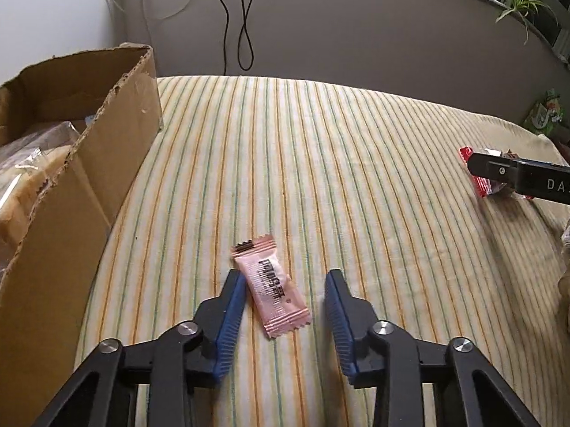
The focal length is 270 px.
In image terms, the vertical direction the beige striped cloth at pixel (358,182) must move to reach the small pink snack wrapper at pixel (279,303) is down.
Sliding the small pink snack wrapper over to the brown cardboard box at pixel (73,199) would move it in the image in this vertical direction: up.
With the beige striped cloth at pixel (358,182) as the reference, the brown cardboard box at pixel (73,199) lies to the left in the picture.
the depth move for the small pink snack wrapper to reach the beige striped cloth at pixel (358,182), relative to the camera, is farther
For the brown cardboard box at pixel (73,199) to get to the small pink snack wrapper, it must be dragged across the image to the right.
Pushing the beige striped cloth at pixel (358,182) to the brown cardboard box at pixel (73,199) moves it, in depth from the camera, closer
